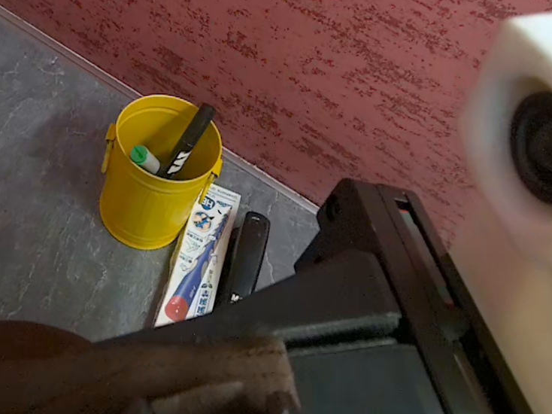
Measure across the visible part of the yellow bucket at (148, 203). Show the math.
Real size ≈ 14.0 cm
Opposite edges: (110, 232), (194, 105)
Apparent size = √((194 − 110)² + (232 − 105)²) = 152 px
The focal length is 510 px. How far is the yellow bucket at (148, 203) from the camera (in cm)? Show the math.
Distance from the camera = focal length × real size ÷ apparent size = 510 × 14.0 ÷ 152 = 47.0 cm
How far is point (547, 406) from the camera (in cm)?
10.4
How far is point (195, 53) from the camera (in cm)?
60.8
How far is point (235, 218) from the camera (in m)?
0.550
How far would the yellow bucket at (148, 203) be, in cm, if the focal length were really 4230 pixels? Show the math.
Distance from the camera = focal length × real size ÷ apparent size = 4230 × 14.0 ÷ 152 = 389.6 cm
